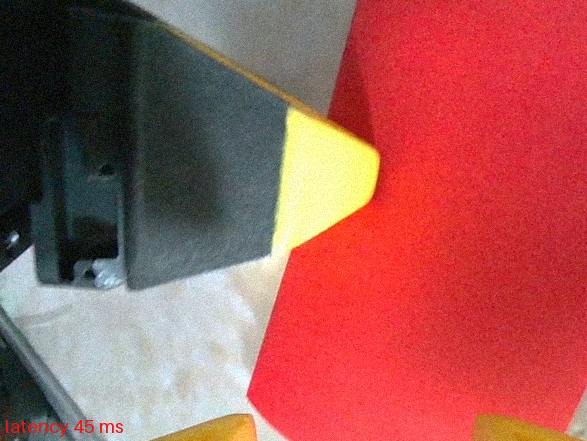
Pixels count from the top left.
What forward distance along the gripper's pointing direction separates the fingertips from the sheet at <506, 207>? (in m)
0.042 metres
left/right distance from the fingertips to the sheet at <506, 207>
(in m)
right by 0.035 metres
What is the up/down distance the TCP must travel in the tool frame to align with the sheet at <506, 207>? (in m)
up by 0.033 metres
